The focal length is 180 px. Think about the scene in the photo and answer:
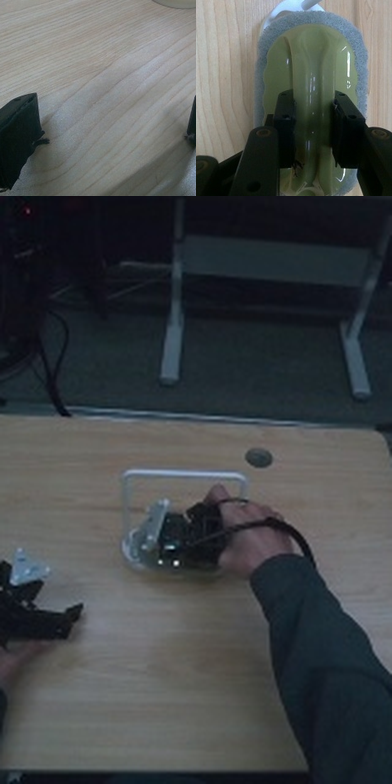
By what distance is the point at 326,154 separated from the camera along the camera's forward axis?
3.48 inches

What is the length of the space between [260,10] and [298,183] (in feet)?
0.467

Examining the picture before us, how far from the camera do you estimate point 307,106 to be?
8.9 centimetres

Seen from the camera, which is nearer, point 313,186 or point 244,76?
point 313,186

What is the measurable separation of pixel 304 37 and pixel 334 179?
7.4cm

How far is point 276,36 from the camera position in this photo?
112mm

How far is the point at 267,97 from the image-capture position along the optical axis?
0.357 feet

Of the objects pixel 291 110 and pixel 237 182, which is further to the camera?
pixel 291 110

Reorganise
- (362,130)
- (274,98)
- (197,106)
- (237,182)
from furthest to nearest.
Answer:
(197,106) > (274,98) > (362,130) > (237,182)

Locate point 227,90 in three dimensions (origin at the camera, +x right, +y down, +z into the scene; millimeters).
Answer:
(-57, -6, 151)

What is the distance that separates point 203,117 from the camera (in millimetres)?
145

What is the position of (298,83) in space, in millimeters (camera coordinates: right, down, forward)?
(2, -7, 90)

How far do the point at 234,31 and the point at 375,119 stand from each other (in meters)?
0.200

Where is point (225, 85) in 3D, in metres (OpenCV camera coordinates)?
(-0.058, -0.010, 0.150)

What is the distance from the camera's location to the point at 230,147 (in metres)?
0.156

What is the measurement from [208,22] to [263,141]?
0.120m

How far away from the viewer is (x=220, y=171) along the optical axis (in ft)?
0.206

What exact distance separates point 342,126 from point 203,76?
0.117m

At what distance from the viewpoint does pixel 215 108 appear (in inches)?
5.84

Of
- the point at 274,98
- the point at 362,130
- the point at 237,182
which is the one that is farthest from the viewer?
the point at 274,98

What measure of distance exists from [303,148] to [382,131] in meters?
0.036

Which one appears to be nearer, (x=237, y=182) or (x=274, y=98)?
(x=237, y=182)

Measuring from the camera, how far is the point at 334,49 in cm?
9.5
